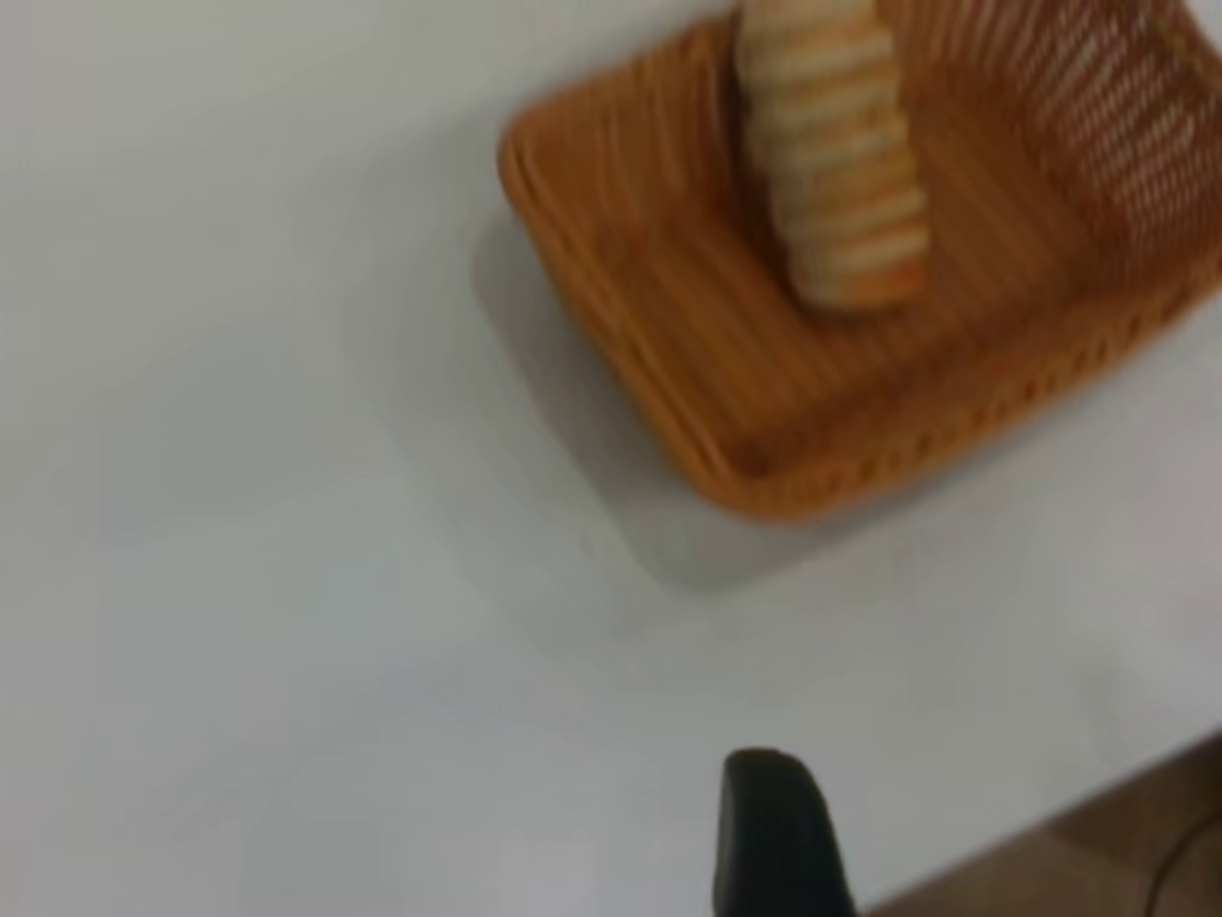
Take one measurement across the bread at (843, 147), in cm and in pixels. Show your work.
Actual size ≈ 6.0 cm
Opposite edges: (759, 166), (909, 133)
Size in pixels = √((909 − 759)² + (166 − 133)²) = 154 px
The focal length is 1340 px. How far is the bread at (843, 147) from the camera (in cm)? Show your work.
Distance from the camera = focal length × actual size / size in pixels = 1340 × 6.0 / 154 = 52.2 cm
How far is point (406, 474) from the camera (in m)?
0.563
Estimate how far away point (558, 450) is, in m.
0.572
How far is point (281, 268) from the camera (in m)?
0.589
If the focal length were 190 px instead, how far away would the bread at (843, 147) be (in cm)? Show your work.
Distance from the camera = focal length × actual size / size in pixels = 190 × 6.0 / 154 = 7.4 cm
